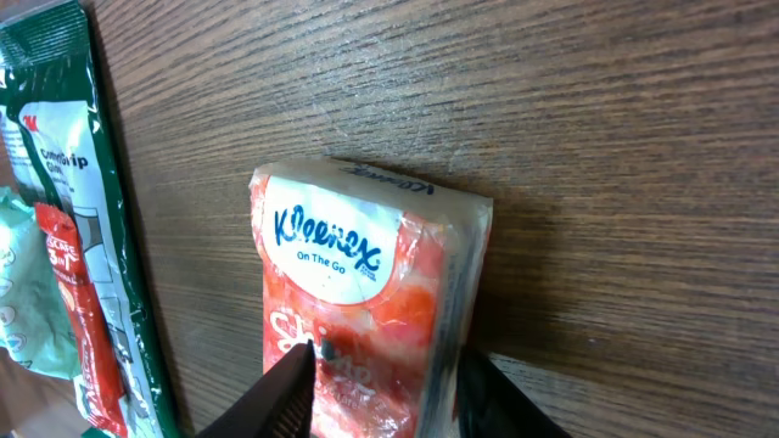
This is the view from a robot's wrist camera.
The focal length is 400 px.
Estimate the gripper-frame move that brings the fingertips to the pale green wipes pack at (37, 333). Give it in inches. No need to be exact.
left by 8, down by 3, forward by 4
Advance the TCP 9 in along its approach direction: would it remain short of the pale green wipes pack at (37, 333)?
No
